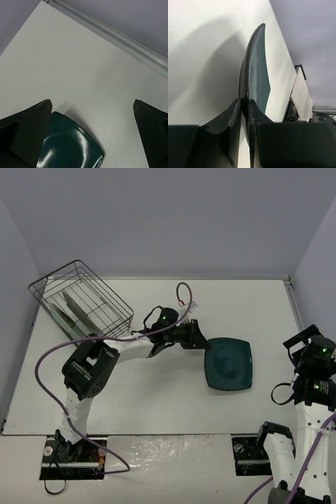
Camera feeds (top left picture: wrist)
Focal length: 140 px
The metal rail at (131, 43) within 20 cm of the fingers' ends?
No
